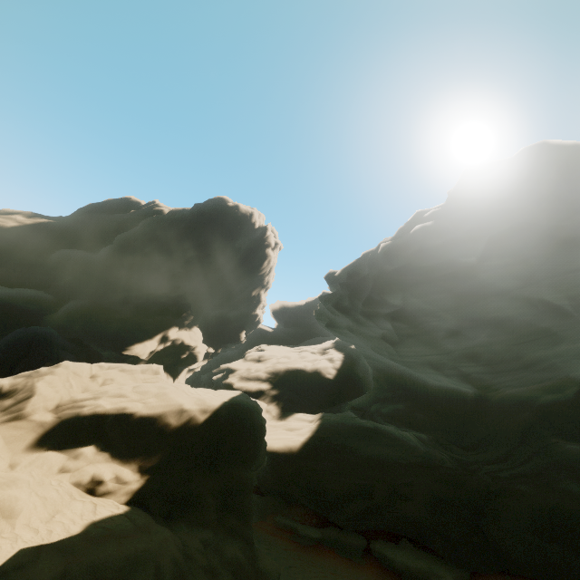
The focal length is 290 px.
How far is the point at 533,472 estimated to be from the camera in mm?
17359

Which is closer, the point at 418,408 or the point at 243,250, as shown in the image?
the point at 418,408

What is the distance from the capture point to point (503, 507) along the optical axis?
52.3 ft

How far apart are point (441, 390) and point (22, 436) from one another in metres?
19.2

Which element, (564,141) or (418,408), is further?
(418,408)

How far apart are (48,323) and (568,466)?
136 feet

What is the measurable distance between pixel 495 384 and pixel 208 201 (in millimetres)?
37173

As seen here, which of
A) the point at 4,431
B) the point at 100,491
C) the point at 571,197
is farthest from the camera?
the point at 571,197

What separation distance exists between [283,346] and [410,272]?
38.3 meters

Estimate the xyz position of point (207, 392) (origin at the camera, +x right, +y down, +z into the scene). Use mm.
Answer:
(-3230, 4051, 11422)

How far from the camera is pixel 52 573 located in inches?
176

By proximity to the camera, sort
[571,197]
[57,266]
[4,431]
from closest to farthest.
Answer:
1. [4,431]
2. [571,197]
3. [57,266]

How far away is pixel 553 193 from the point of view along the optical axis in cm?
891

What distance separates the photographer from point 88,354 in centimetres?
2642

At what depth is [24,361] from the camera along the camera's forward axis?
827 inches

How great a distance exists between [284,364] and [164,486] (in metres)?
27.8

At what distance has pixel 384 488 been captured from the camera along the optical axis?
17.8m

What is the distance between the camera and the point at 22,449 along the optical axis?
290 inches

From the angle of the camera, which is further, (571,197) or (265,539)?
(265,539)

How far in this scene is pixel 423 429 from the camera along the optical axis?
16719mm

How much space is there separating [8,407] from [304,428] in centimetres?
2022

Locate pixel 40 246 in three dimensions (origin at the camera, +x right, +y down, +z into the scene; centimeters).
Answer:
(-3167, -557, 3678)

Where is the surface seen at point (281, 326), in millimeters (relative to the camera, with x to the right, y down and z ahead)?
(-2310, 9848, 77812)
